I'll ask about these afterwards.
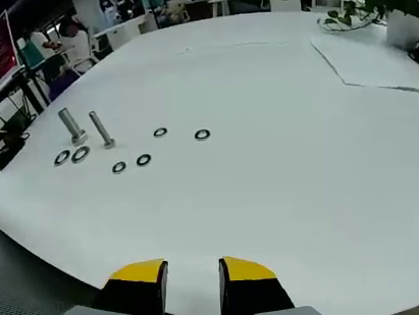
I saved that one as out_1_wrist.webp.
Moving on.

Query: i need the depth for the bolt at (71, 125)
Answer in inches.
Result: About 12.0 inches.
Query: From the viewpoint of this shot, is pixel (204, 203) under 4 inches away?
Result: No.
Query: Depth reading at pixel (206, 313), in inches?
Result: About 4.8 inches.
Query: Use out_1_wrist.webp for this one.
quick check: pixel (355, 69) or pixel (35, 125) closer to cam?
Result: Pixel (355, 69).
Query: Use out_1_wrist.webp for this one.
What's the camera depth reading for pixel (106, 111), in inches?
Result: About 15.4 inches.
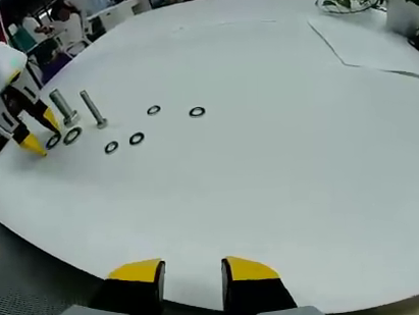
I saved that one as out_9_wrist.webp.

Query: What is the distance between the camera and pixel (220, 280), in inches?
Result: About 5.1 inches.
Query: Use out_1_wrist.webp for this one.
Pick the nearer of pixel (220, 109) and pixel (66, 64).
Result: Pixel (220, 109).
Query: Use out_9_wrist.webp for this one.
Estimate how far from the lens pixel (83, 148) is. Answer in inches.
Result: About 10.1 inches.
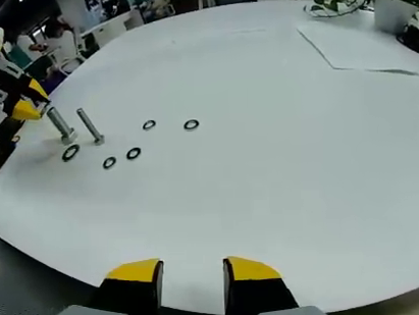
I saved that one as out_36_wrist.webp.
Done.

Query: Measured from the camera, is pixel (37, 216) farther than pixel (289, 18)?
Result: No.
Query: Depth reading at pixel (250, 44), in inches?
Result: About 16.5 inches.
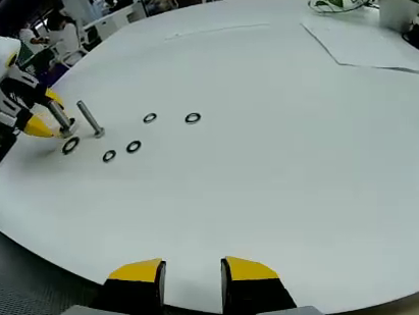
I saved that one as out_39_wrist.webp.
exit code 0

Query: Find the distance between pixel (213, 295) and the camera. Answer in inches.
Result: About 4.9 inches.
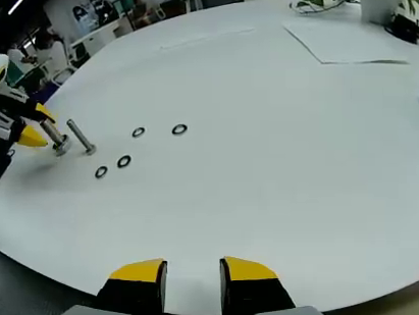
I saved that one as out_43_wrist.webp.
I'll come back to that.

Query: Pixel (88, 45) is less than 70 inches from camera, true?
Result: No.
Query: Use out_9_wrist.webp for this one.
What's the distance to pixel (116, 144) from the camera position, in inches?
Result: About 9.7 inches.
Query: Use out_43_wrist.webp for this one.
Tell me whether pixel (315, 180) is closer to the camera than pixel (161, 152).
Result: Yes.
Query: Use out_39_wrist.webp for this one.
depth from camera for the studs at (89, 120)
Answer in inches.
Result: About 10.3 inches.
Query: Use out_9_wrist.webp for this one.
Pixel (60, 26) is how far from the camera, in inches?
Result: About 67.5 inches.
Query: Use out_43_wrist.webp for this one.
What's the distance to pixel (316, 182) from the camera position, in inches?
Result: About 6.6 inches.
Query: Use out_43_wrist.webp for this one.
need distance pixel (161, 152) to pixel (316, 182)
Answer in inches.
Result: About 6.6 inches.
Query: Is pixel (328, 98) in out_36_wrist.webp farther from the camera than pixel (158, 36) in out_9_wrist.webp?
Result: No.
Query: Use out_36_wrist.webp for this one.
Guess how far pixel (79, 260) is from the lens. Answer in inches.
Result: About 6.4 inches.
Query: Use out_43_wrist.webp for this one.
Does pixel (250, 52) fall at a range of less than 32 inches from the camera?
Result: Yes.
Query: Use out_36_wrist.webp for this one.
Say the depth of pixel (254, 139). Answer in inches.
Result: About 8.8 inches.
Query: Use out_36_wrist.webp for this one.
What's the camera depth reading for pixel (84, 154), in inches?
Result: About 10.9 inches.
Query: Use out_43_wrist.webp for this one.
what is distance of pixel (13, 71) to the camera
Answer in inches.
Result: About 53.1 inches.
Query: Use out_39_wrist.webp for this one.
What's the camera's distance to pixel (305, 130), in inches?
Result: About 8.2 inches.
